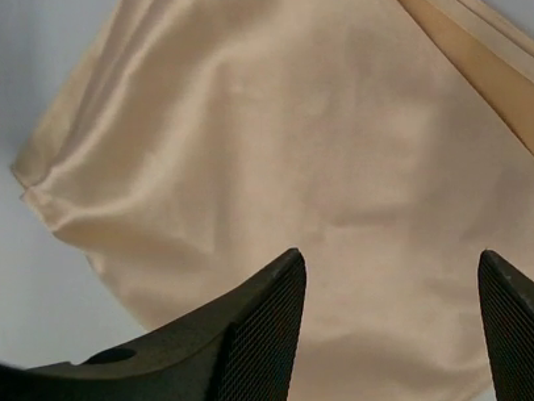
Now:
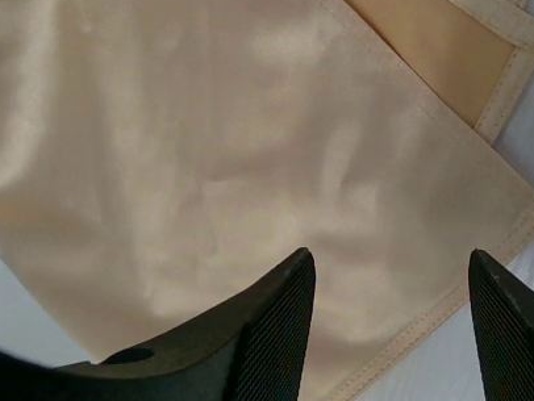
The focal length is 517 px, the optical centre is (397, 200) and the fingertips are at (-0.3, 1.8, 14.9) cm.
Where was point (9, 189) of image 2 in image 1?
[123, 216]
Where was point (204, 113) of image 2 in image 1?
[337, 170]
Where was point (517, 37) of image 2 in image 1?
out of view
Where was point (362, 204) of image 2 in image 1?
[471, 257]
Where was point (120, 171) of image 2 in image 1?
[245, 209]
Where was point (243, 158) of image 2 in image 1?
[367, 210]
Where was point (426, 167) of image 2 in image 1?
[532, 231]
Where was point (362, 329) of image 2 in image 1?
[458, 359]
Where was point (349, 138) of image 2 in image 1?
[467, 203]
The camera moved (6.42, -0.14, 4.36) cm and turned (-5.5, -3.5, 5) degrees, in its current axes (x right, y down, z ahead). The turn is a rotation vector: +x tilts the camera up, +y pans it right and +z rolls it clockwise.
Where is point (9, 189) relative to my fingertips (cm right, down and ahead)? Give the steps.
In image 1: (123, 216)
Lens distortion: small
With the camera's turn undone = (123, 216) rotated by (5.5, 3.5, -5) degrees = (163, 188)
Parallax in x = 163 - 9 = 154 px
Pixels from centre = 163 - 397 = -234 px
Depth = (focal length * move right - pixels from centre * move ahead) / parallax = (517 * 6.42 - (-234) * 4.36) / 154 = (3319.14 - (-1020.24)) / 154 = 4339.38 / 154 = 28.2 cm
Right of the camera ~ -21.5 cm
Down from the camera ~ -0.6 cm
From the fingertips = (right, down, depth) - fingertips = (-21.5, -0.6, 28.2) - (-0.3, 1.8, 14.9) = (-21.2, -2.4, 13.3) cm
Would closing now pinch that exact spot? no
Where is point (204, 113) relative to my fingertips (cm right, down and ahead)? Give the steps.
In image 1: (337, 170)
Lens distortion: small
With the camera's turn undone = (337, 170) rotated by (5.5, 3.5, -5) degrees = (364, 124)
Parallax in x = 364 - 204 = 160 px
Pixels from centre = 364 - 397 = -33 px
Depth = (focal length * move right - pixels from centre * move ahead) / parallax = (517 * 6.42 - (-33) * 4.36) / 160 = (3319.14 - (-143.88)) / 160 = 3463.02 / 160 = 21.6 cm
Right of the camera = (x - centre x) * depth / focal length = (204 - 397) * 21.6 / 517 = -8.1 cm
Down from the camera = (y - centre y) * depth / focal length = (113 - 200) * 21.6 / 517 = -3.6 cm
From the fingertips = (right, down, depth) - fingertips = (-8.1, -3.6, 21.6) - (-0.3, 1.8, 14.9) = (-7.8, -5.4, 6.7) cm
Would closing now pinch that exact spot? no
